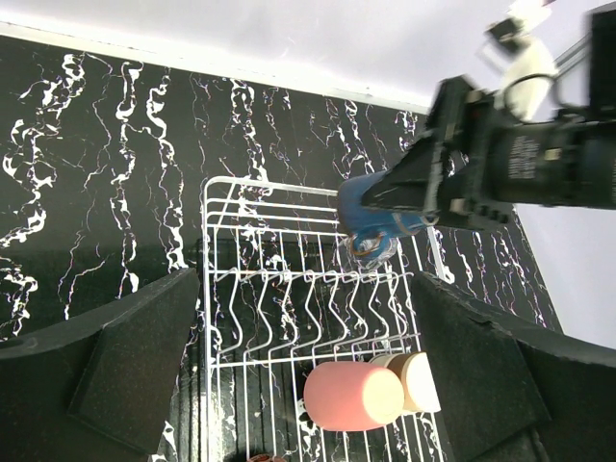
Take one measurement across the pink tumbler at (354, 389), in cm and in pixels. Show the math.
Physical size: about 6.7 cm
Endpoints: (354, 362), (354, 430)
Size in pixels = 430 - 362 = 68 px
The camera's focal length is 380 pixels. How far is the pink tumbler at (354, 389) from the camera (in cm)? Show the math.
Distance = focal length * physical size / size in pixels = 380 * 6.7 / 68 = 37.4 cm
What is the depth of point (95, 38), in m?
0.532
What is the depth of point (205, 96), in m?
0.579
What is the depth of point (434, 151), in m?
0.272
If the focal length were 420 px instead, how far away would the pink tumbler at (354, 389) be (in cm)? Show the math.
Distance = focal length * physical size / size in pixels = 420 * 6.7 / 68 = 41.4 cm
